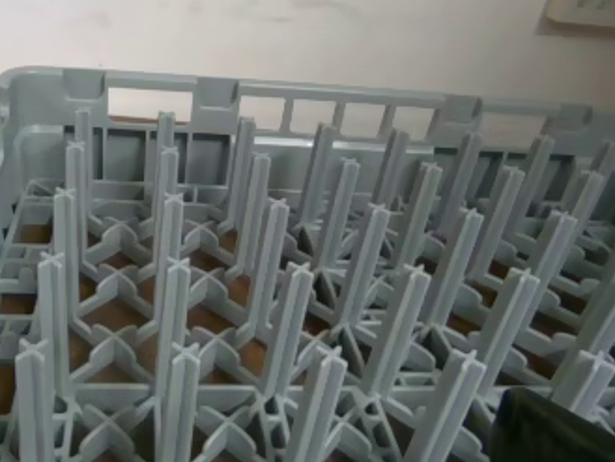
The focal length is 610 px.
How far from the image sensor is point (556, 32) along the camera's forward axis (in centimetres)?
63.9

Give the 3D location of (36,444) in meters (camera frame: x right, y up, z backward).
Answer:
(-0.101, -0.080, -0.217)

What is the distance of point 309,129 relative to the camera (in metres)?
0.604

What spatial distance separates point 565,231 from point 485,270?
0.247 feet

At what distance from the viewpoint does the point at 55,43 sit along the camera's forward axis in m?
0.546

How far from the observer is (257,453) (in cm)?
28.0

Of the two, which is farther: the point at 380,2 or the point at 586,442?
the point at 380,2

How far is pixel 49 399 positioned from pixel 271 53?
1.483 feet

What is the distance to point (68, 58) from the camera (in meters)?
0.556

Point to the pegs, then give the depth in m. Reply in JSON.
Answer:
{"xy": [318, 404], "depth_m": 0.244}

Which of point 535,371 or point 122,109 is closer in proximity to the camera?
point 535,371

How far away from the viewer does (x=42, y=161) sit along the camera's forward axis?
416 millimetres

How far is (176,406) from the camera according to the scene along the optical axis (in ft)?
0.736

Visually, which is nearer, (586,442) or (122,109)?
(586,442)

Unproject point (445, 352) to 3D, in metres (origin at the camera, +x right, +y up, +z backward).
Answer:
(0.074, -0.067, -0.362)

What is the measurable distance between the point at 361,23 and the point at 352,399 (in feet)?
1.305

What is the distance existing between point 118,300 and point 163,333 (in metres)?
0.086

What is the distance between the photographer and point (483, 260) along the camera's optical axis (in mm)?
436
